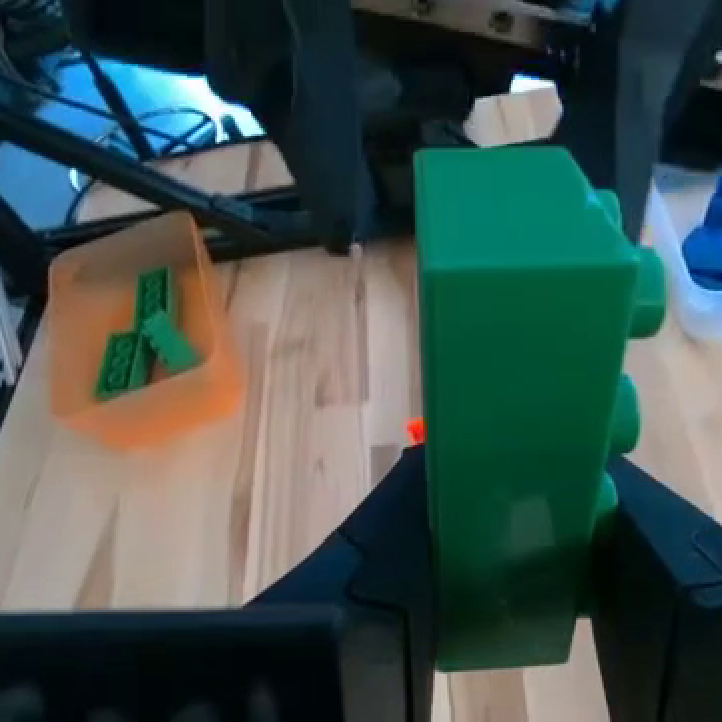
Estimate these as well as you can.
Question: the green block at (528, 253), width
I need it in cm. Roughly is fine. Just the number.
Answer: 2

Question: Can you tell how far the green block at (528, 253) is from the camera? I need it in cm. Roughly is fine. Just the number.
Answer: 6

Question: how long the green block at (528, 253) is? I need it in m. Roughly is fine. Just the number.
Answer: 0.07

